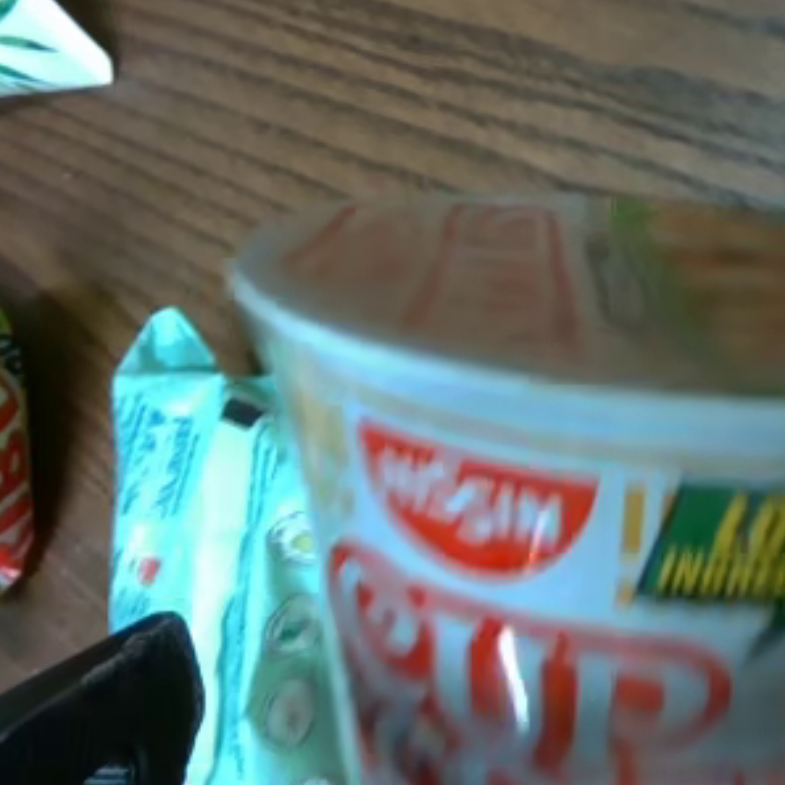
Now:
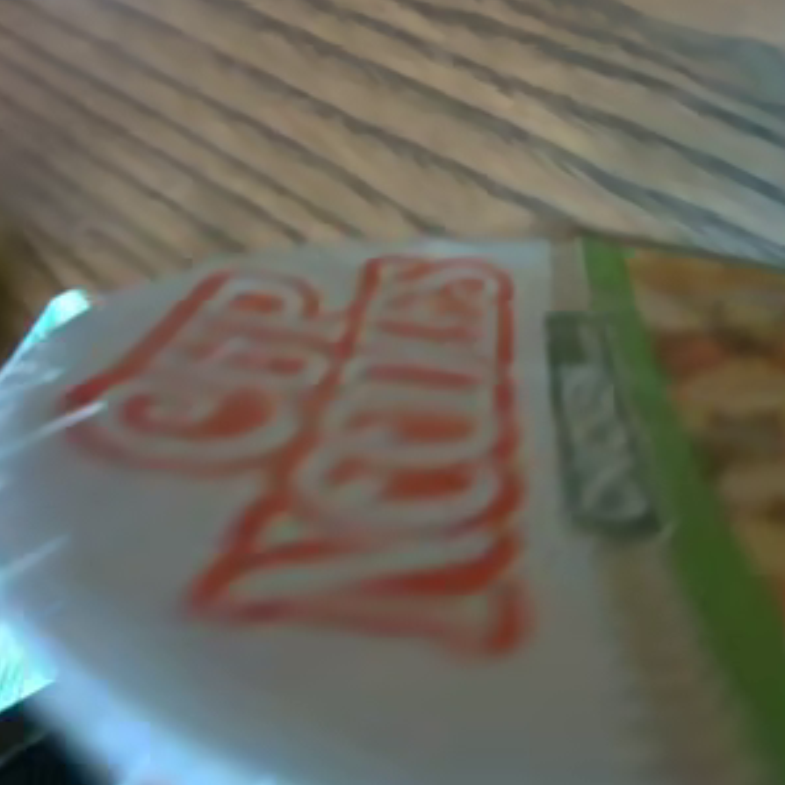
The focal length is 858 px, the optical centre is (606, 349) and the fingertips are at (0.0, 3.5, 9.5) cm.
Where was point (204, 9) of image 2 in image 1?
[242, 87]
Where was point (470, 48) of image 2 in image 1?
[453, 96]
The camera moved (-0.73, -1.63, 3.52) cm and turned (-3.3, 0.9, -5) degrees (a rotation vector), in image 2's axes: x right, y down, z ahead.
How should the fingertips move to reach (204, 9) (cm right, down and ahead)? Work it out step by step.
Match in image 1: (242, 87)
Lens distortion: small
With the camera's turn undone = (242, 87) rotated by (3.3, -0.9, 5) degrees = (245, -2)
Shift in x = 245 − 204 = 41 px
Pixels from centre = 245 − 606 = -361 px
Depth = (focal length × move right − pixels from centre × move ahead) ÷ shift = (858 × (-0.73) − (-361) × 3.52) ÷ 41 = (-626.34 − (-1270.72)) ÷ 41 = 644.38 ÷ 41 = 15.7 cm
Right of the camera = (x − centre x) × depth ÷ focal length = (204 − 606) × 15.7 ÷ 858 = -7.4 cm
Down from the camera = (y − centre y) × depth ÷ focal length = (9 − 349) × 15.7 ÷ 858 = -6.2 cm
From the fingertips = (right, down, depth) − fingertips = (-7.4, -6.2, 15.7) − (0.0, 3.5, 9.5) = (-7.4, -9.7, 6.2) cm
Would closing now pinch that exact spot? no
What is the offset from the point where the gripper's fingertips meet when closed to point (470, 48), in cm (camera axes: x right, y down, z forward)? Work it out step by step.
Match in image 1: (453, 96)
Lens distortion: small
With the camera's turn undone = (453, 96) rotated by (3.3, -0.9, 5) degrees = (461, 27)
Shift in y = 27 − 48 = -21 px
Pixels from centre = 27 − 349 = -322 px
Depth = (focal length × move down − pixels from centre × move ahead) ÷ shift = (858 × (-1.63) − (-322) × 3.52) ÷ (-21) = (-1398.54 − (-1133.44)) ÷ (-21) = -265.1 ÷ (-21) = 12.6 cm
Right of the camera = (x − centre x) × depth ÷ focal length = (470 − 606) × 12.6 ÷ 858 = -2.0 cm
Down from the camera = (y − centre y) × depth ÷ focal length = (48 − 349) × 12.6 ÷ 858 = -4.4 cm
From the fingertips = (right, down, depth) − fingertips = (-2.0, -4.4, 12.6) − (0.0, 3.5, 9.5) = (-2.0, -7.9, 3.1) cm
Would closing now pinch that exact spot? no
